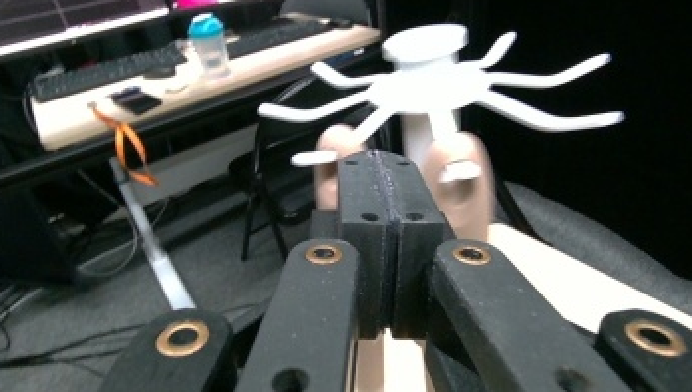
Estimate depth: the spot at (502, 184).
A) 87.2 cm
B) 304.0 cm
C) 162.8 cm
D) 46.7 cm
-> C
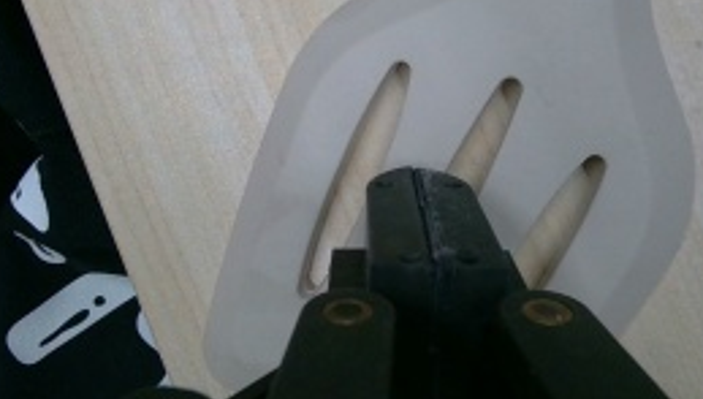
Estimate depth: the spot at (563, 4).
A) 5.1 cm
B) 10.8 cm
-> B
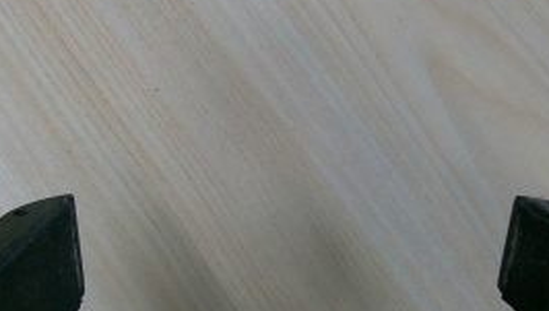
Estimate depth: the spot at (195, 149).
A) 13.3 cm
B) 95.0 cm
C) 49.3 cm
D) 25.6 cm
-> A
